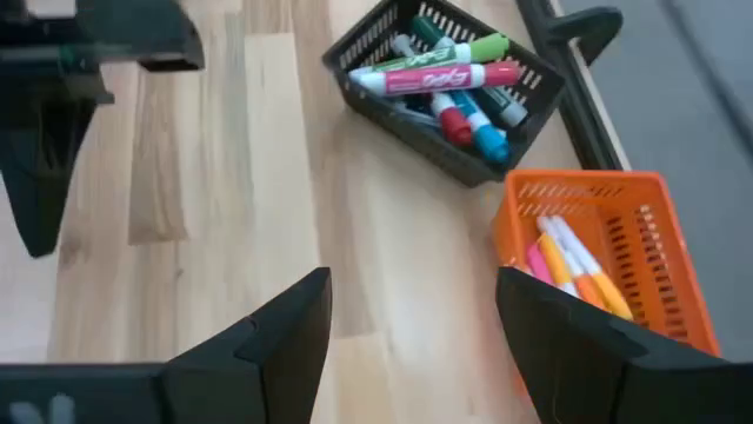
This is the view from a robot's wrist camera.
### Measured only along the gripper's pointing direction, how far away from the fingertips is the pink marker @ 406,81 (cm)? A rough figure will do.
20 cm.

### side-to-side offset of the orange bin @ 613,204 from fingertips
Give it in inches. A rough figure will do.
Right 6 in.

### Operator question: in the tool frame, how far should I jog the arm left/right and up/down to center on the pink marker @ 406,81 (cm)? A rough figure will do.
Right 1 cm and up 5 cm.

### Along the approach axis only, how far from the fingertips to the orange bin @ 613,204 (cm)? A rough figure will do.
17 cm.

